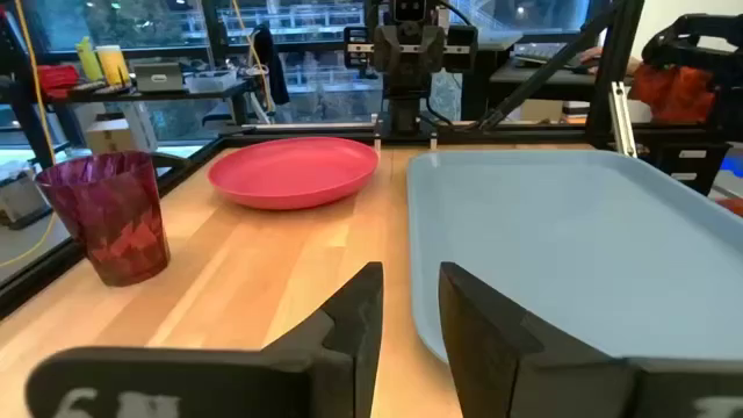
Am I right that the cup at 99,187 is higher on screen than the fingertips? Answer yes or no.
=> yes
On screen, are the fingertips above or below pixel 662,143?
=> below
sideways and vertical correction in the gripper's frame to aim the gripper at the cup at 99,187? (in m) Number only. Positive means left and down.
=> [+0.248, +0.033]
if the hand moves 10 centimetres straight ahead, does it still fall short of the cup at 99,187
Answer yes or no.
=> yes
